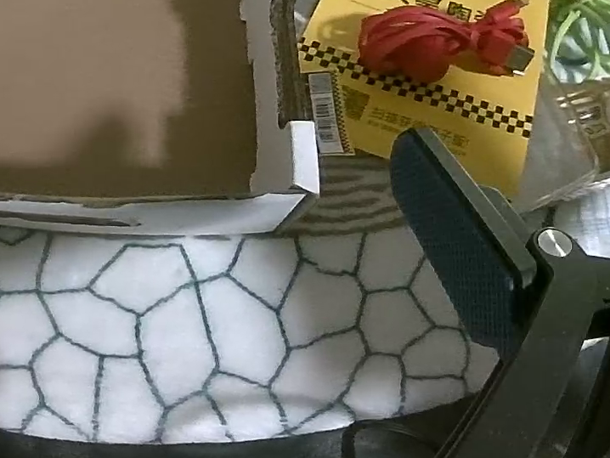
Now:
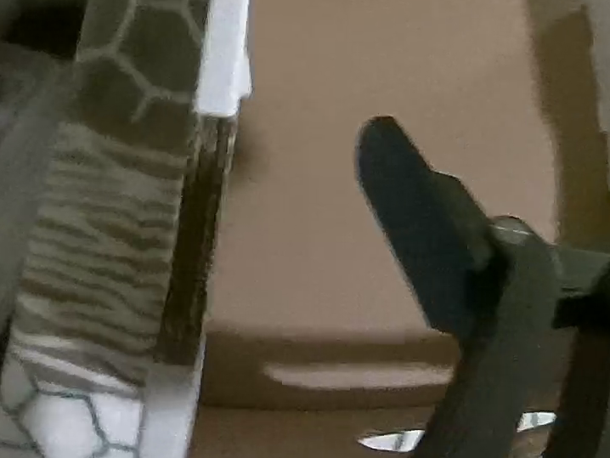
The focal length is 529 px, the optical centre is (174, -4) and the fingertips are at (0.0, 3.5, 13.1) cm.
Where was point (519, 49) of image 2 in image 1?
out of view
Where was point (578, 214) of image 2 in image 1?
[212, 86]
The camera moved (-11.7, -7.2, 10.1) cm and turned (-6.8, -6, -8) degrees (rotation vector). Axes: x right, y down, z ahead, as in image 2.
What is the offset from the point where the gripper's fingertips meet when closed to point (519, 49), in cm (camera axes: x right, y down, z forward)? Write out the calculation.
In image 1: out of view, so can't triangulate
Depth by eye ≈ 17.6 cm
Right of the camera ≈ 13.6 cm
Down from the camera ≈ 2.1 cm
From the fingertips = (right, down, depth) - fingertips = (13.6, 2.1, 17.6) - (0.0, 3.5, 13.1) = (13.6, -1.4, 4.5) cm
Between the fingers? no
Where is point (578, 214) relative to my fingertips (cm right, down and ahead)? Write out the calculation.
In image 1: (212, 86)
Lens distortion: too large to triangulate
Depth by eye ≈ 14.2 cm
Right of the camera ≈ 15.1 cm
Down from the camera ≈ 8.2 cm
From the fingertips = (right, down, depth) - fingertips = (15.1, 8.2, 14.2) - (0.0, 3.5, 13.1) = (15.1, 4.7, 1.1) cm
Between the fingers? no
